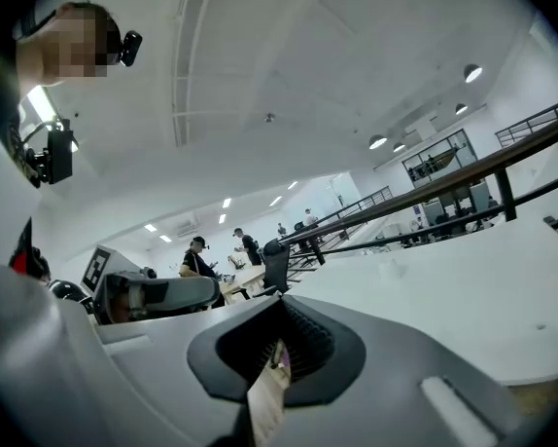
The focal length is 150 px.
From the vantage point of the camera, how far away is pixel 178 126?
2003mm

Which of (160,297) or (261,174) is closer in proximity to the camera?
(160,297)

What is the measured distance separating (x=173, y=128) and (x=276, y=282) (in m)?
2.97

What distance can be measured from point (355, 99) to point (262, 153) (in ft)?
9.26

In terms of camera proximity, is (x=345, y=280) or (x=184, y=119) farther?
(x=184, y=119)

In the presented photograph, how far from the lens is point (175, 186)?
7.755 ft

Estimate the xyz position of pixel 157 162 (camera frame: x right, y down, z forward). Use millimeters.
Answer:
(-2262, -1139, 2195)

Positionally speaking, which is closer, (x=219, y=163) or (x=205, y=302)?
(x=205, y=302)

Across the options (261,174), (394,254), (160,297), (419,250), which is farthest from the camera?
(261,174)

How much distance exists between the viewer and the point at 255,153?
10.174 ft

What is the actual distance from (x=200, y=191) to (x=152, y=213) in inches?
37.85

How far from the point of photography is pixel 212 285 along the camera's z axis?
0.14 m

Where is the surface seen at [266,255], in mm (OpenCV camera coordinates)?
(-163, 428, 1925)

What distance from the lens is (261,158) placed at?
3183 mm

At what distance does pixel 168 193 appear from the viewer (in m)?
2.29

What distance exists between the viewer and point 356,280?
24.50 inches

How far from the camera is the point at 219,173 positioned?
276.1 centimetres

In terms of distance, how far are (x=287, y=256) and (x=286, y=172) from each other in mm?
2494

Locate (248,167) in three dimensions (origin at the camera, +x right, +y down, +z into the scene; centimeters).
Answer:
(-66.7, -119.9, 304.3)

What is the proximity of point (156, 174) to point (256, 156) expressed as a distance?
206.4 cm

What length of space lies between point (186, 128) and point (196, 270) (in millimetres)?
2461

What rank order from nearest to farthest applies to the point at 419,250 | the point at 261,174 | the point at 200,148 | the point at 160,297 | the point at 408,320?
the point at 160,297, the point at 408,320, the point at 419,250, the point at 200,148, the point at 261,174

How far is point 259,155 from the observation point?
123.88 inches
